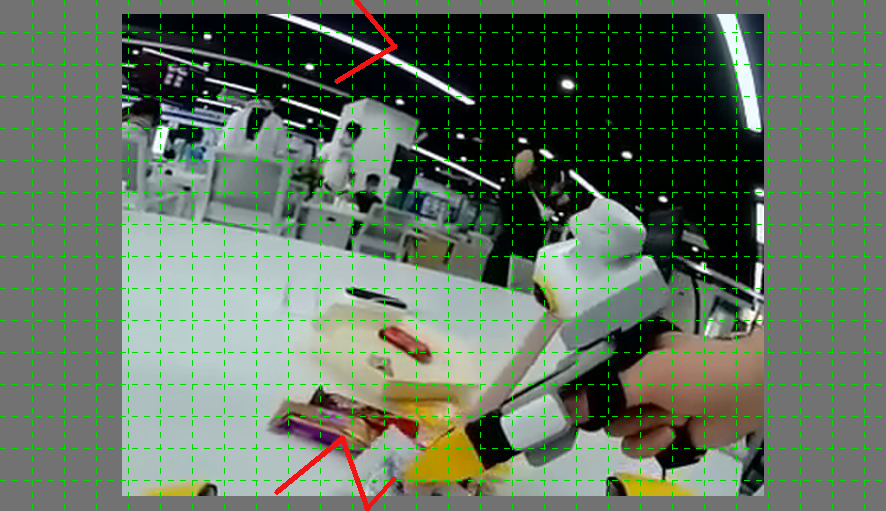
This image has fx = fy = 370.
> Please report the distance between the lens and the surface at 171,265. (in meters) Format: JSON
{"result_m": 0.474}
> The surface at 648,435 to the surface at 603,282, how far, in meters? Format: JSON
{"result_m": 0.099}
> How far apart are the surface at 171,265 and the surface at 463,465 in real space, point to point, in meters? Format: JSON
{"result_m": 0.548}
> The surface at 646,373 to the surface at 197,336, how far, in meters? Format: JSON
{"result_m": 0.391}
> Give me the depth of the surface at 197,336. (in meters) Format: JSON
{"result_m": 0.313}
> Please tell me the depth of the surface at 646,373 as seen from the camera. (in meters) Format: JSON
{"result_m": 0.164}
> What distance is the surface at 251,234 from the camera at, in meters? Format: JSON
{"result_m": 0.917}
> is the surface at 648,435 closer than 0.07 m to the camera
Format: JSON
{"result": false}
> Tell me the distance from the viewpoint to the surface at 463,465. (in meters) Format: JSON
{"result_m": 0.173}
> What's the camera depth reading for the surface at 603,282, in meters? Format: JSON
{"result_m": 0.191}
